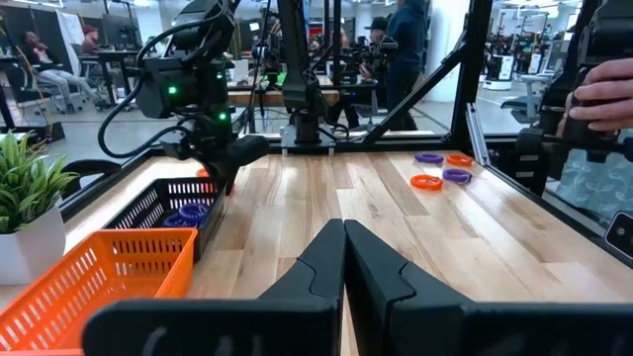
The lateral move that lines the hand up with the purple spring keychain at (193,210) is 19.6 cm left.
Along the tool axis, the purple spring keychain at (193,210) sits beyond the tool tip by 32.8 cm.
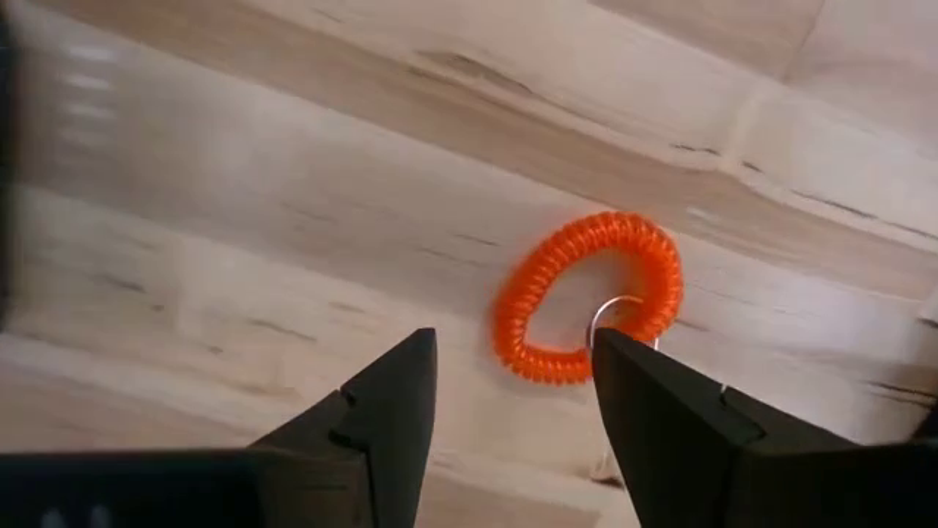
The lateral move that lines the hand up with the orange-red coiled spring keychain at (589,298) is 2.3 cm right.
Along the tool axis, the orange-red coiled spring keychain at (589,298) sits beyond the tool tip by 3.1 cm.
